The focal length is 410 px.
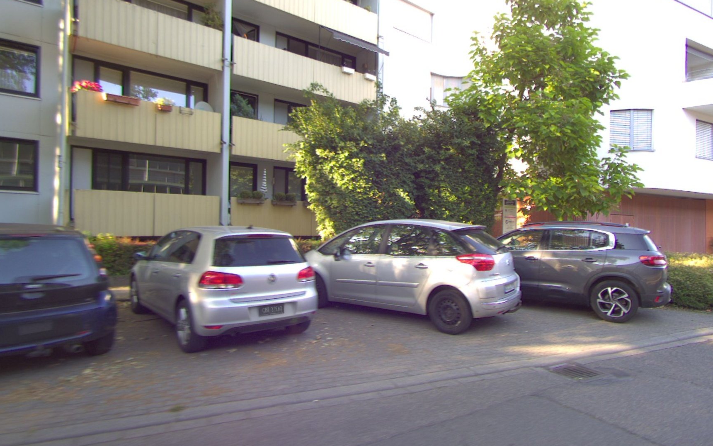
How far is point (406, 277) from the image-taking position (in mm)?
6477

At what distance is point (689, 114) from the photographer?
16.8 m

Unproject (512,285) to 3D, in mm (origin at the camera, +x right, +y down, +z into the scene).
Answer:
(2542, 978, 6643)

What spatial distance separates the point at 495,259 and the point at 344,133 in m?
6.48

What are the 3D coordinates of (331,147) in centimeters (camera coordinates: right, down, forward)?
(-68, -198, 1119)

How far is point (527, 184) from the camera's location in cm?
1255

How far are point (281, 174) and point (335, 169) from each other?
6902mm

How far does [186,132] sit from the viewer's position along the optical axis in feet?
44.1

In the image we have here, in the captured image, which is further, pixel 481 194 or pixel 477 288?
pixel 481 194

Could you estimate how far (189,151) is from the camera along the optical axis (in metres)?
15.3

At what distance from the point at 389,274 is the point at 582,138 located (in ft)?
28.2

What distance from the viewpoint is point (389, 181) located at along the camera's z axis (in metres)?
11.9

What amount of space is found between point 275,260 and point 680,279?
8.37 m

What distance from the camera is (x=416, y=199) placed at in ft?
43.7

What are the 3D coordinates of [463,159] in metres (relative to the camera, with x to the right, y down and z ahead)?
(3.30, -1.87, 12.57)

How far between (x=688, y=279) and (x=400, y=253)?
252 inches

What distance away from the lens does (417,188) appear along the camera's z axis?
42.0 ft

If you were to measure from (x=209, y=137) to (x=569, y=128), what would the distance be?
36.9ft

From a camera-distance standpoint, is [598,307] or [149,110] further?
[149,110]

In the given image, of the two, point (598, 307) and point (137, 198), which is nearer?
point (598, 307)

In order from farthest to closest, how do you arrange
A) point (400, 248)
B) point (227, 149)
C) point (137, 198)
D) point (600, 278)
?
point (227, 149) → point (137, 198) → point (600, 278) → point (400, 248)

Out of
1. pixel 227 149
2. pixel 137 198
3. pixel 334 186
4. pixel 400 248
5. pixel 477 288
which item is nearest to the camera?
pixel 477 288

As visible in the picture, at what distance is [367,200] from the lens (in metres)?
11.6
